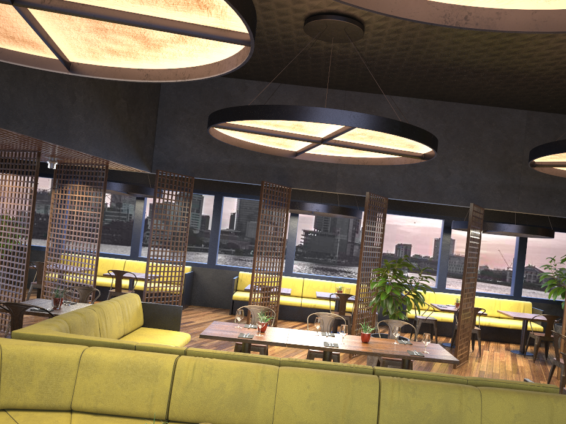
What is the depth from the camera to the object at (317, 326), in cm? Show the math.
Edge pixels: (320, 317), (317, 332)
Real size parallel to the image plane ≈ 17.9 cm
Size in the image = √((320 - 317)² + (332 - 317)²) = 15 px
Focal length ≈ 540 px
Depth = focal length · real size / size in the image = 540 · 17.9 / 15 = 644.4 cm
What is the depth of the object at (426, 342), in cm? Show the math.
Edge pixels: (426, 332), (426, 353)
Real size parallel to the image plane ≈ 22.2 cm
Size in the image = 353 - 332 = 21 px
Depth = focal length · real size / size in the image = 540 · 22.2 / 21 = 570.9 cm
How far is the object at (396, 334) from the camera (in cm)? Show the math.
Edge pixels: (397, 325), (394, 344)
Real size parallel to the image plane ≈ 21.8 cm
Size in the image = √((397 - 394)² + (344 - 325)²) = 19 px
Depth = focal length · real size / size in the image = 540 · 21.8 / 19 = 619.6 cm
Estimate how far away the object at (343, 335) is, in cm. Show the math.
Edge pixels: (343, 324), (342, 344)
Real size parallel to the image plane ≈ 22.3 cm
Size in the image = √((343 - 342)² + (344 - 324)²) = 20 px
Depth = focal length · real size / size in the image = 540 · 22.3 / 20 = 602.1 cm
